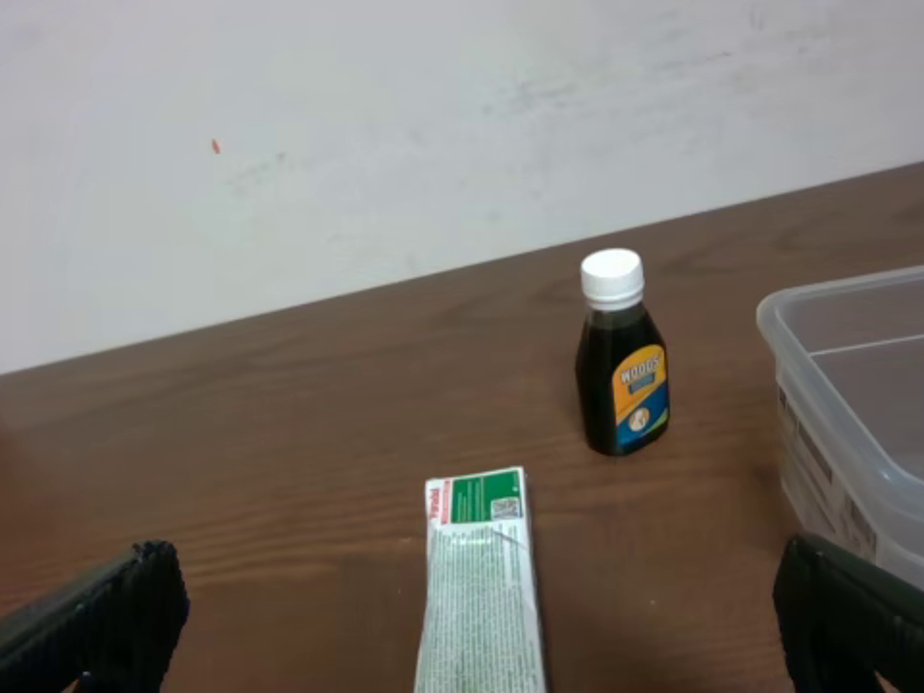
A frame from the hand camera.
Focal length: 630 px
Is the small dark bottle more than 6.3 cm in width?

no

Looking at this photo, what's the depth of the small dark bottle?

about 31.8 cm

